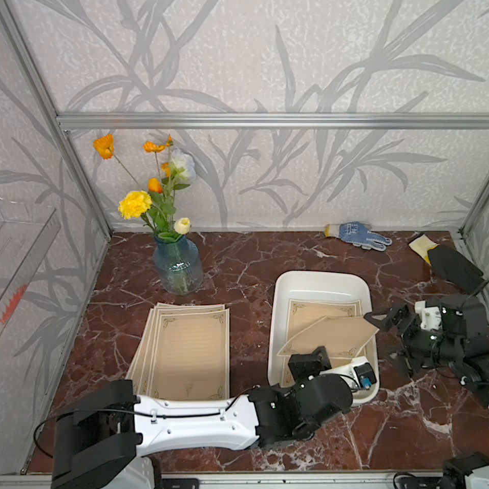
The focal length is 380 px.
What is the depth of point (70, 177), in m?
1.062
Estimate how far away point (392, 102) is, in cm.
95.0
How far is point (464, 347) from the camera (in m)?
0.593
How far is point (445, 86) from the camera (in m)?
0.921
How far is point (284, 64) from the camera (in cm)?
87.8
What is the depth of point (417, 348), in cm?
67.9
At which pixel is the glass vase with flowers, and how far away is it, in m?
(179, 267), 0.997 m
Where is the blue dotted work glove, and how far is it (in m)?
(352, 232), 1.203 m
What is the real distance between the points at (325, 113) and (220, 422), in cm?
78.3
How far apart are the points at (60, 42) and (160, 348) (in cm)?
74.3
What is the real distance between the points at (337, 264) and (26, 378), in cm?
86.2
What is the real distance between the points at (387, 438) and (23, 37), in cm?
118.0
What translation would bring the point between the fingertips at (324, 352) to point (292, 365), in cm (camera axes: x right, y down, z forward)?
-7.2, 0.3, -8.8
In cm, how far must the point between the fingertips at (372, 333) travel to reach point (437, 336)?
14.5
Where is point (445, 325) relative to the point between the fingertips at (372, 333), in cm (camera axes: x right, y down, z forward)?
7.9, -4.2, -15.6
